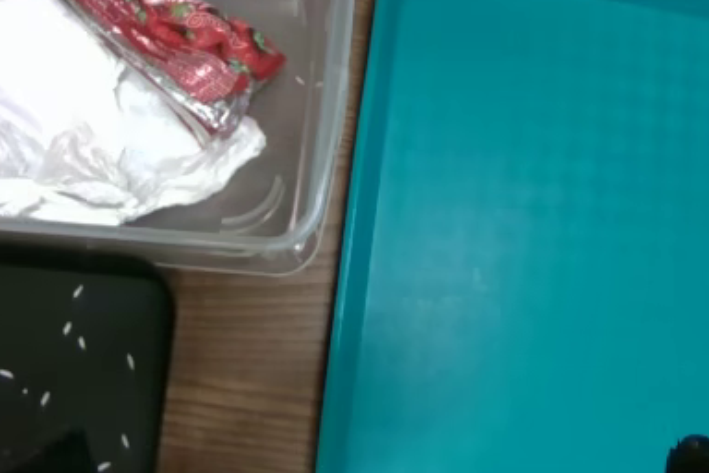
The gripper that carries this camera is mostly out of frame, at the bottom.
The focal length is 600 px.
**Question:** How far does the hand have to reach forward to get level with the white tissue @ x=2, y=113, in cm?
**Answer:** Roughly 20.6 centimetres

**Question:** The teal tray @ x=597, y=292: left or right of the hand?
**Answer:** Right

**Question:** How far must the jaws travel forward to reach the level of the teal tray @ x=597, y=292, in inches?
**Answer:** Roughly 8.9 inches

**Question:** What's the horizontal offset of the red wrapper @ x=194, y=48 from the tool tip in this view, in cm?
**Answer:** 9.0 centimetres left

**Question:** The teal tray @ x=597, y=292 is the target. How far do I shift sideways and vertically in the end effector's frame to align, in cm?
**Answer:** 12.2 centimetres right; 10.1 centimetres down

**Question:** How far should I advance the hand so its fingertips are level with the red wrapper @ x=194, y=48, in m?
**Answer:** Roughly 0.228 metres

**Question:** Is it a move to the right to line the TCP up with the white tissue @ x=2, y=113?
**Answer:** No

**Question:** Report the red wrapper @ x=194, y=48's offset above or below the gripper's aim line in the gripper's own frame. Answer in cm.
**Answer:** 3.2 centimetres up

